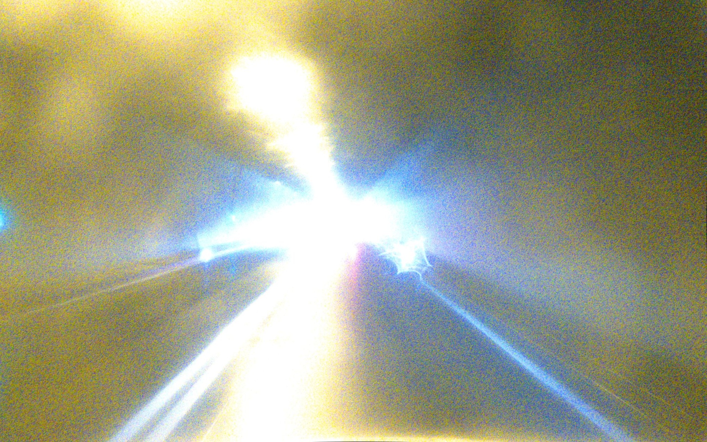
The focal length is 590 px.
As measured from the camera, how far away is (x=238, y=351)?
7.09m

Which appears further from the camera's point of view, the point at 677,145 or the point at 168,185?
the point at 168,185

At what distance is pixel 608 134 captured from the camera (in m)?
8.43

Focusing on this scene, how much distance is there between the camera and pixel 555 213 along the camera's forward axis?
1078 centimetres

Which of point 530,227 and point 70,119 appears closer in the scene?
point 530,227

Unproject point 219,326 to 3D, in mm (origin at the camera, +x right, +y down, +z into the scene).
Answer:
(-1900, 1405, 8071)

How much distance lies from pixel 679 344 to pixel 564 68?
4.81 meters

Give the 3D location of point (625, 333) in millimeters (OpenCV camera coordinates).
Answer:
(3220, 1330, 7181)

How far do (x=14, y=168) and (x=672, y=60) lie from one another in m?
11.8

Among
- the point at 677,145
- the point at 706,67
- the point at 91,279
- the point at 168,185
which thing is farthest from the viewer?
the point at 168,185

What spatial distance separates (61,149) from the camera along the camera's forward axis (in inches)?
539

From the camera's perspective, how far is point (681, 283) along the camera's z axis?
255 inches

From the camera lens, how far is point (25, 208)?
12.4 m

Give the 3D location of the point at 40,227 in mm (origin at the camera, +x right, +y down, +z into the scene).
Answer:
(-6815, 201, 12723)

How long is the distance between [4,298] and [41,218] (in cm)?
247

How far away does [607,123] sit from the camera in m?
8.47

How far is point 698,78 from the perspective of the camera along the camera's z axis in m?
6.23

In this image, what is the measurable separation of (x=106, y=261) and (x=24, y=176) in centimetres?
396

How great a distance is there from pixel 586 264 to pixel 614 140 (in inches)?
75.6

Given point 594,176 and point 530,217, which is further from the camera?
point 530,217

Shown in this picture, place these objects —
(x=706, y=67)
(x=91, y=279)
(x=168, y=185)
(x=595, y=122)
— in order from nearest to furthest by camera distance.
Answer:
(x=706, y=67), (x=595, y=122), (x=91, y=279), (x=168, y=185)

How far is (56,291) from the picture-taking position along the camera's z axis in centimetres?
1336

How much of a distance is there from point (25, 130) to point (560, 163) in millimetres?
10743
